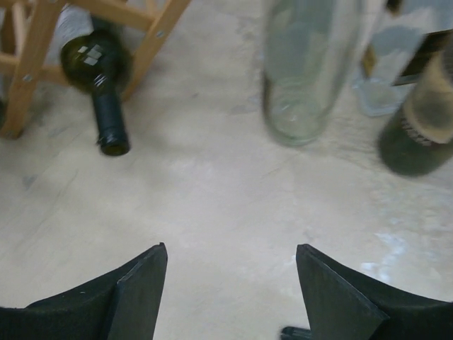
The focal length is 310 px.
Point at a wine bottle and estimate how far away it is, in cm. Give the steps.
Position in the image: (94, 53)
Edges: (76, 87), (130, 64)
Size in pixels = √((130 − 76)² + (87 − 64)²) = 59 px
Physical size ≈ 6.0 cm
Depth = focal length × physical size ÷ size in pixels = 310 × 6.0 ÷ 59 = 31.5 cm
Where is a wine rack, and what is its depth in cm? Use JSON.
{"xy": [31, 17], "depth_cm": 27.8}
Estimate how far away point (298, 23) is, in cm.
21.9
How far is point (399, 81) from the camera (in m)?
0.31
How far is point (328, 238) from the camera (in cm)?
32.9
